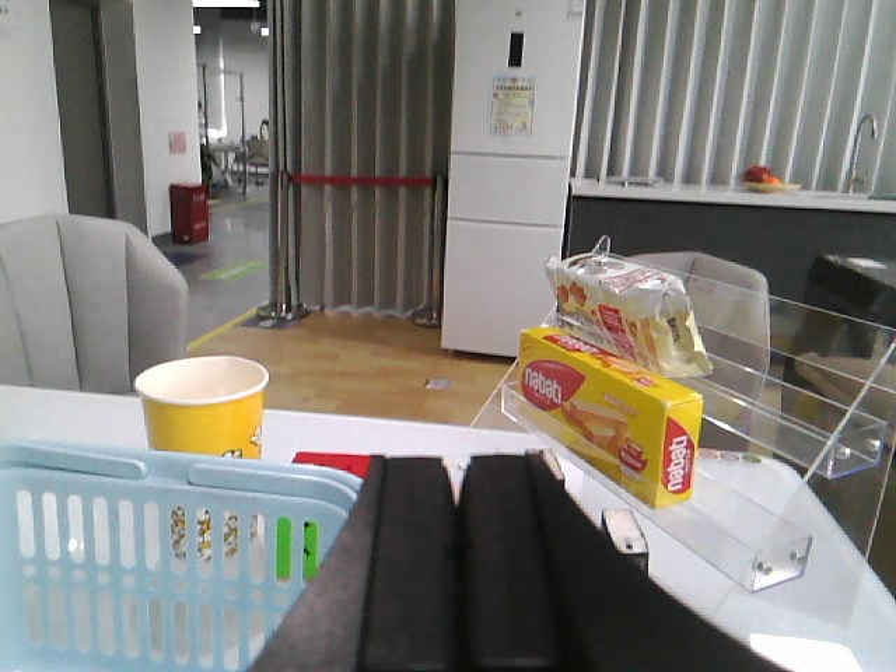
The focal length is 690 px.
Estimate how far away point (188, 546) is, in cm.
48.6
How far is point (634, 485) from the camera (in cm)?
53.3
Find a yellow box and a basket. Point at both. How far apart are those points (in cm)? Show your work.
Yellow box: at (639, 419), depth ≈ 51.8 cm
Basket: at (147, 560), depth ≈ 49.2 cm
Difference in the image plane ≈ 36.8 cm
Depth difference = 51.8 - 49.2 = 2.6 cm
Total distance = √(difference in the image plane² + depth difference²) = √(36.8² + 2.6²) = 36.9 cm
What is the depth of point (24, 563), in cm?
50.2
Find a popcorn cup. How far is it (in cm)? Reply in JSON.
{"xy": [203, 402], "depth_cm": 60.2}
